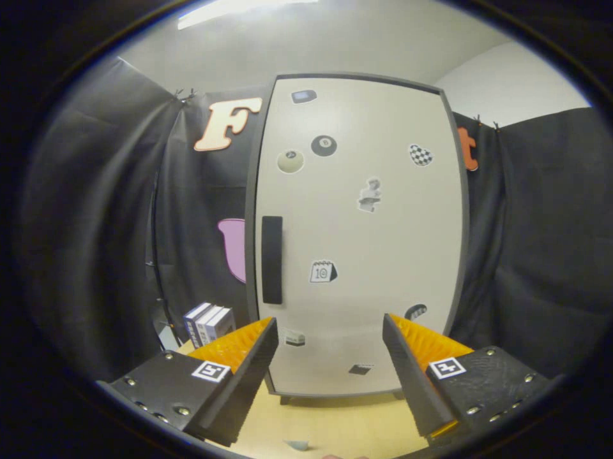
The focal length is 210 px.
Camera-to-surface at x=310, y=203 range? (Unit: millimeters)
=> 312
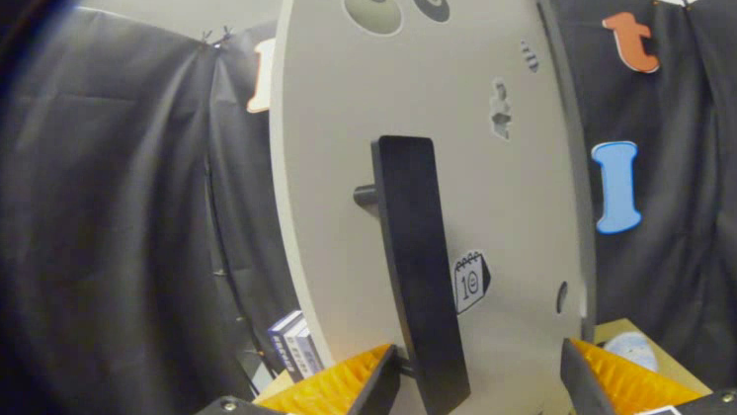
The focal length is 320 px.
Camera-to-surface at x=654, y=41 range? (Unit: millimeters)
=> 656
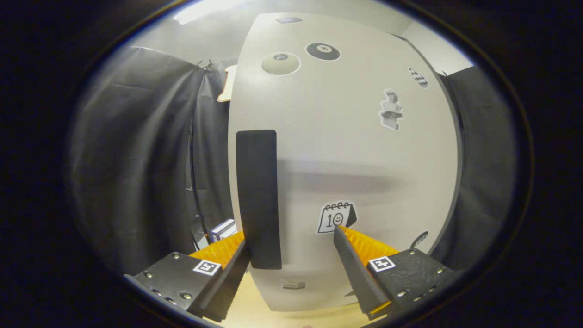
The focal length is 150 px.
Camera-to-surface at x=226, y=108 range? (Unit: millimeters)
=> 730
